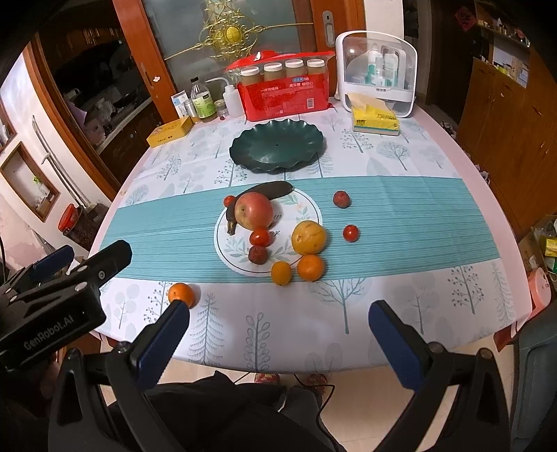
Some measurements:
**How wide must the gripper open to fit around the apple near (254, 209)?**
2.6 inches

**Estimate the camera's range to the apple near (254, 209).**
13.7 inches

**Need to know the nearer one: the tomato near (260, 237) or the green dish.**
The tomato

